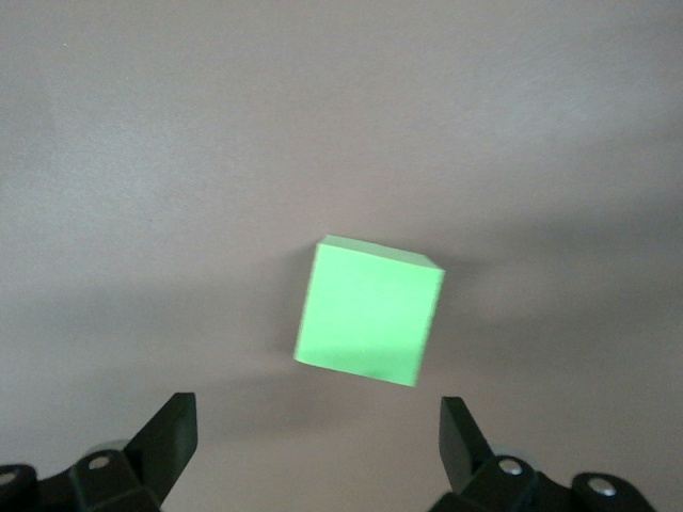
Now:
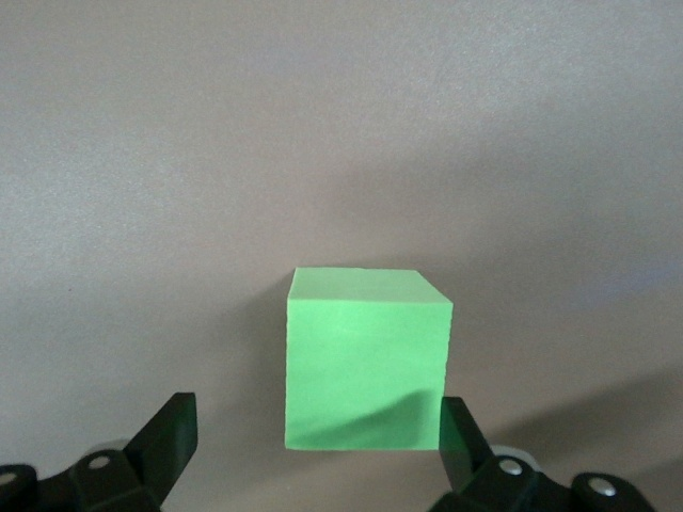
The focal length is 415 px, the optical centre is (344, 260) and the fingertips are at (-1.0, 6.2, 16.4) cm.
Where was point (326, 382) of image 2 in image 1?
[337, 313]
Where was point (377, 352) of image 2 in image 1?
[379, 298]
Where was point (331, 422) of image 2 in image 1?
[335, 347]
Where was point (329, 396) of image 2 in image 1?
[337, 325]
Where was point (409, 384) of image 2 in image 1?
[399, 327]
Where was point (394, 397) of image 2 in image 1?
[387, 336]
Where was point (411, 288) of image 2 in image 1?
[414, 258]
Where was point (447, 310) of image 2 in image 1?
[439, 275]
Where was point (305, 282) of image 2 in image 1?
[334, 240]
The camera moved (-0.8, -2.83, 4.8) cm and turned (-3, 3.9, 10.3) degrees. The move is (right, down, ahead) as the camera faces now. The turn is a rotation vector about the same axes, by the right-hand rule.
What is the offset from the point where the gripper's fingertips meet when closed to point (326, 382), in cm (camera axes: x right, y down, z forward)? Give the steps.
In image 1: (337, 313)
Lens distortion: small
Corrected for the turn = (337, 313) rotated by (3, -3.9, -10.3) degrees = (317, 294)
Disparity in y = 294 - 382 = -88 px
Pixels from centre = 294 - 260 = 34 px
Depth = (focal length * move down - pixels from centre * move ahead) / disparity = (415 * (-2.83) - 34 * 4.8) / (-88) = (-1174.45 - 163.2) / (-88) = -1337.65 / (-88) = 15.2 cm
Right of the camera = (x - centre x) * depth / focal length = (326 - 344) * 15.2 / 415 = -0.7 cm
Down from the camera = (y - centre y) * depth / focal length = (382 - 260) * 15.2 / 415 = 4.5 cm
Offset = (right, down, depth) - fingertips = (-0.7, 4.5, 15.2) - (-1.0, 6.2, 16.4) = (0.3, -1.7, -1.2) cm
Is that point where the fingertips would close? no
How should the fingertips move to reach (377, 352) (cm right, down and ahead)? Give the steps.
In image 1: (379, 298)
Lens distortion: small
Corrected for the turn = (379, 298) rotated by (3, -3.9, -10.3) degrees = (355, 272)
Disparity in y = 272 - 352 = -80 px
Pixels from centre = 272 - 260 = 12 px
Depth = (focal length * move down - pixels from centre * move ahead) / disparity = (415 * (-2.83) - 12 * 4.8) / (-80) = (-1174.45 - 57.6) / (-80) = -1232.05 / (-80) = 15.4 cm
Right of the camera = (x - centre x) * depth / focal length = (377 - 344) * 15.4 / 415 = 1.2 cm
Down from the camera = (y - centre y) * depth / focal length = (352 - 260) * 15.4 / 415 = 3.4 cm
Offset = (right, down, depth) - fingertips = (1.2, 3.4, 15.4) - (-1.0, 6.2, 16.4) = (2.2, -2.8, -1.0) cm
Is that point where the fingertips would close? no
